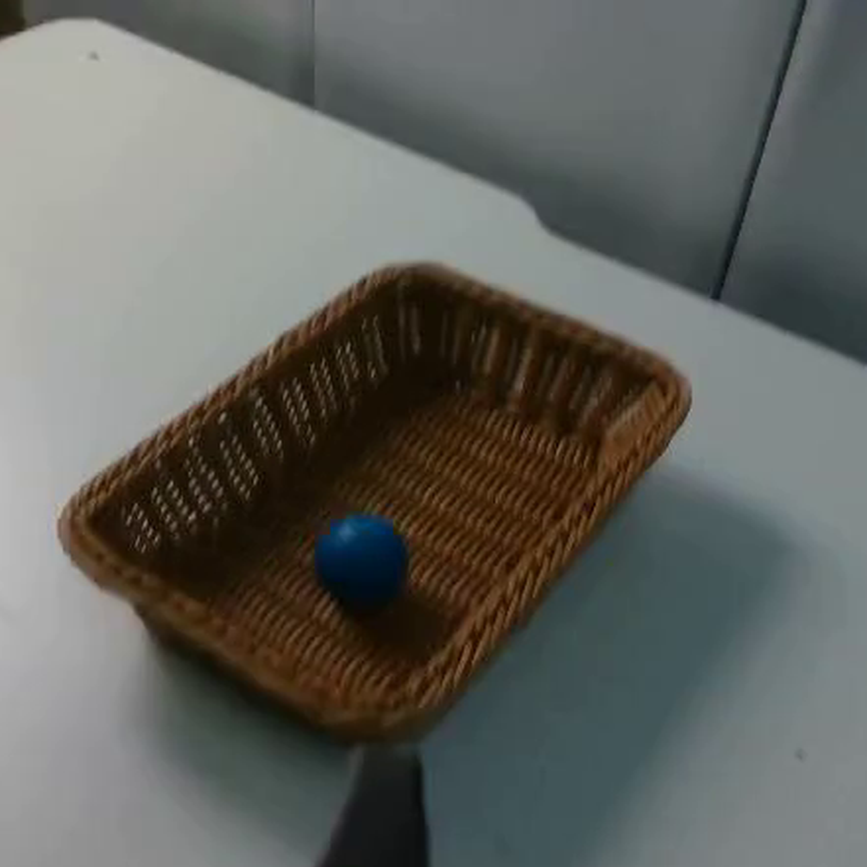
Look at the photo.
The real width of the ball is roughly 4.2 cm.
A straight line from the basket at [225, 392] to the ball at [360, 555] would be 11.4 cm long.
